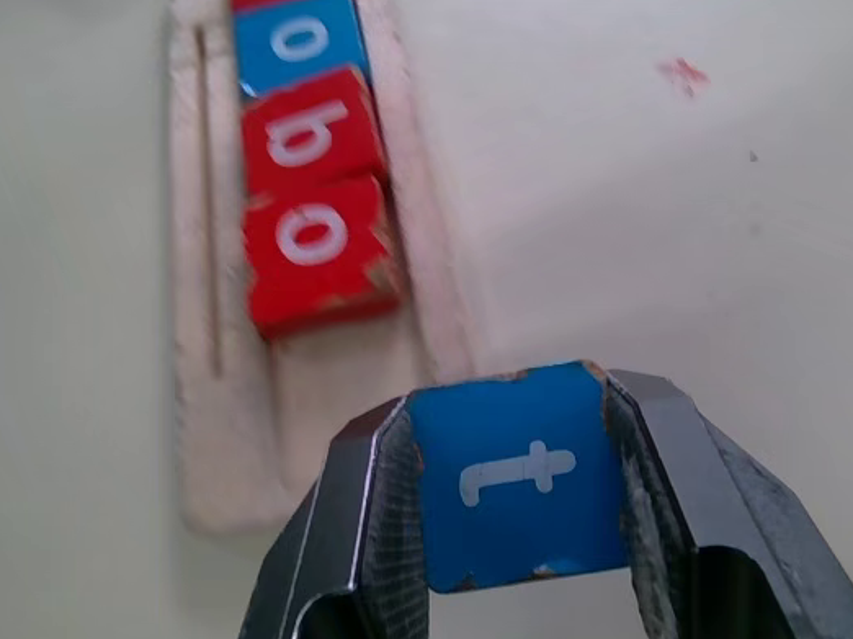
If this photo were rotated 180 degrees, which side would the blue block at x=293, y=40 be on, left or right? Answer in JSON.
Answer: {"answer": "right"}
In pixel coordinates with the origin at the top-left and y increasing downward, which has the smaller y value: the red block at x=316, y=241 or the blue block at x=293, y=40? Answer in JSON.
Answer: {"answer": "the blue block"}
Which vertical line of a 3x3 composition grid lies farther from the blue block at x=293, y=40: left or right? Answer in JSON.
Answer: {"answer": "right"}
